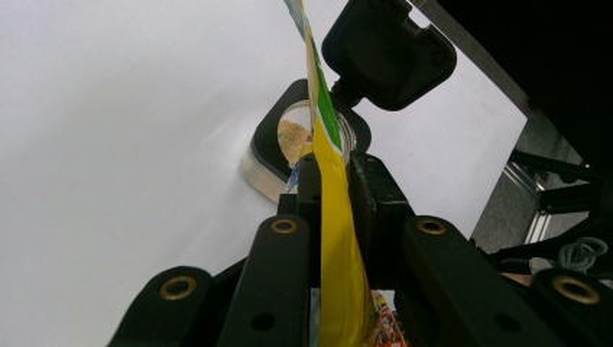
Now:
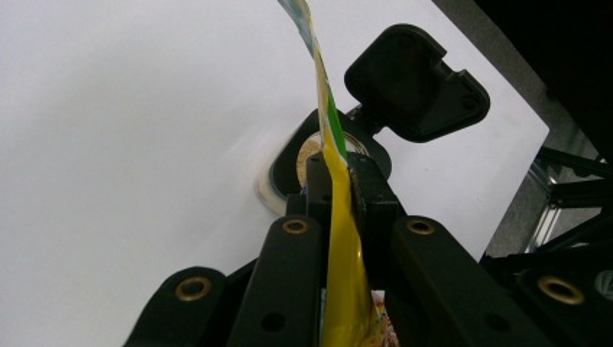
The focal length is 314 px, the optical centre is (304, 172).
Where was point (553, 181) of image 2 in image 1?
[540, 188]
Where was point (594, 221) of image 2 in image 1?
[584, 225]
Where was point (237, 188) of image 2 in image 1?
[222, 169]
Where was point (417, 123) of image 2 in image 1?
[392, 89]
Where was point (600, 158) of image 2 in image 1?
[584, 163]
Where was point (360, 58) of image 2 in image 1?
[335, 26]
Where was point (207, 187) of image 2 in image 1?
[192, 168]
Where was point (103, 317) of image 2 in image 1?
[84, 296]
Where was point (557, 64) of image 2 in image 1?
[535, 73]
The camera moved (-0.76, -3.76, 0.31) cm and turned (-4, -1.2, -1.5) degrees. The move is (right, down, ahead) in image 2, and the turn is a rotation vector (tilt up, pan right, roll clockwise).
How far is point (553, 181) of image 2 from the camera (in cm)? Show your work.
In image 1: (540, 188)
Lens distortion: small
Without the rotation = (540, 188) rotated by (4, 1.2, 1.5) degrees = (550, 172)
Disparity in y = 172 - 181 = -9 px, too small to triangulate
Estimated depth: about 135.0 cm
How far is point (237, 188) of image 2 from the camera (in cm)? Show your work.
In image 1: (222, 169)
Lens distortion: small
Without the rotation = (222, 169) rotated by (4, 1.2, 1.5) degrees = (229, 145)
Disparity in y = 145 - 188 = -43 px
Pixels from centre = 145 - 172 = -27 px
Depth = (focal length * move down - pixels from centre * move ahead) / disparity = (314 * (-3.76) - (-27) * 0.31) / (-43) = (-1180.64 - (-8.37)) / (-43) = -1172.27 / (-43) = 27.3 cm
